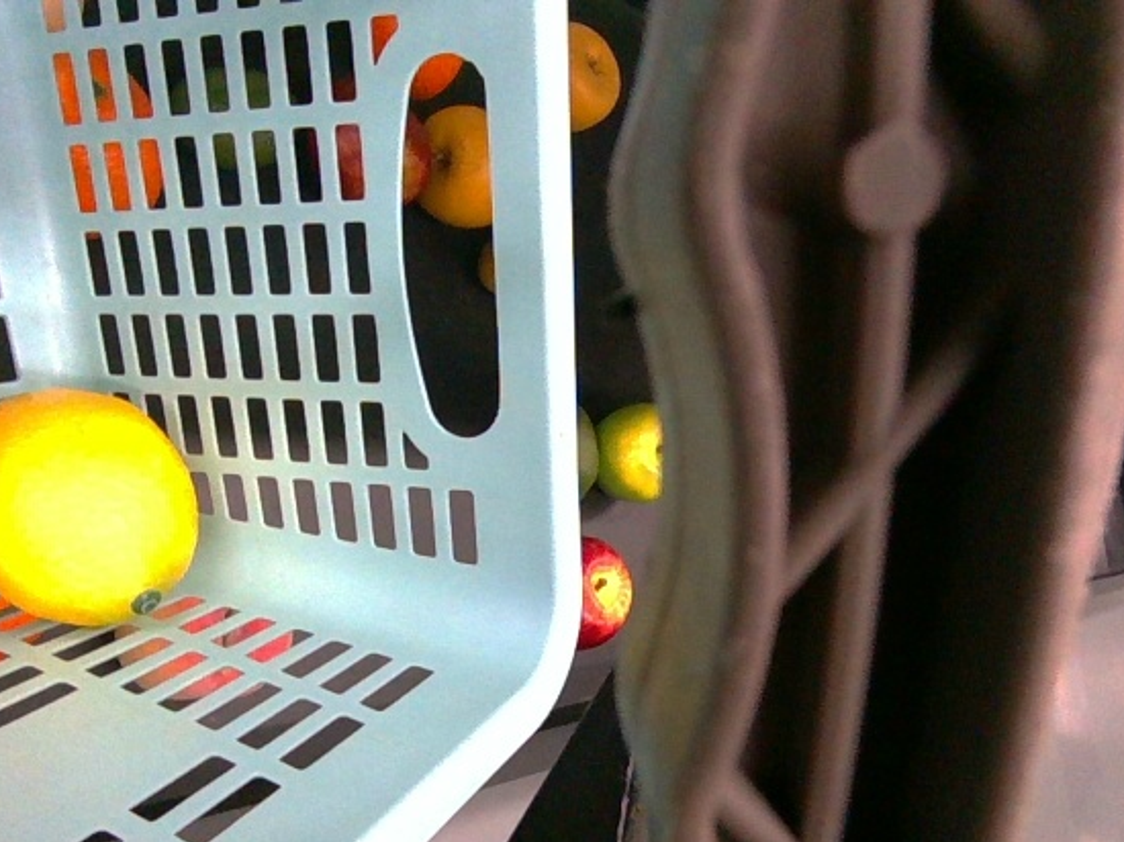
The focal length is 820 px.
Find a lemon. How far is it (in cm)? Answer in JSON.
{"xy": [76, 507], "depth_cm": 24.4}
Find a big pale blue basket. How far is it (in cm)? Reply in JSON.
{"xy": [370, 675], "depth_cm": 24.2}
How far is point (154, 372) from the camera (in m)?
0.287
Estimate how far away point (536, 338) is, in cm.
22.3
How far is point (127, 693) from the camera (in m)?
0.232
